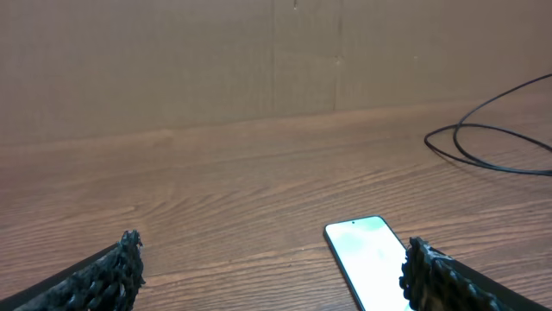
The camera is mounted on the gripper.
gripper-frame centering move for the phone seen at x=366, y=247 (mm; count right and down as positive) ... +98, +149
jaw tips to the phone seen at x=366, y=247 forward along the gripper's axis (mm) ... 157
